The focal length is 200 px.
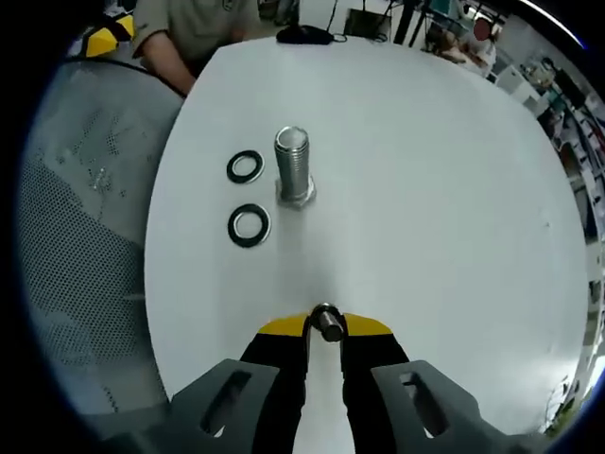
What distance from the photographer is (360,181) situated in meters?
0.171

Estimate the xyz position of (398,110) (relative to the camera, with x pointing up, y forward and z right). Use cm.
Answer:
(15.1, 20.9, 10.3)

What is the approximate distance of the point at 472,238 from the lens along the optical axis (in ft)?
0.528

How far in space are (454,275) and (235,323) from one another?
19.1 cm

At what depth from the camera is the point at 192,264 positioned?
14.2 cm

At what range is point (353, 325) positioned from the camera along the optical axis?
92 mm

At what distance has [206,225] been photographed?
15.3 cm

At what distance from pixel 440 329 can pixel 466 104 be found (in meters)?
0.383

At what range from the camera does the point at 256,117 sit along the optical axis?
0.191 metres

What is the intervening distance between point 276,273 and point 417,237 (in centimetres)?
12.0

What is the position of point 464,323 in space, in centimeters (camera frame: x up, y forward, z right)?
(-9.0, 13.6, 14.0)

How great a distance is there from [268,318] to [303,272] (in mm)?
44

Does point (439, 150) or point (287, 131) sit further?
point (439, 150)

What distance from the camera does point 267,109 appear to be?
19.6cm

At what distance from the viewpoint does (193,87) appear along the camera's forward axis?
0.217 meters

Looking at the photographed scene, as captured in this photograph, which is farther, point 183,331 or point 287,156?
point 183,331

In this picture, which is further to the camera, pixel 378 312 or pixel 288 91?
pixel 288 91
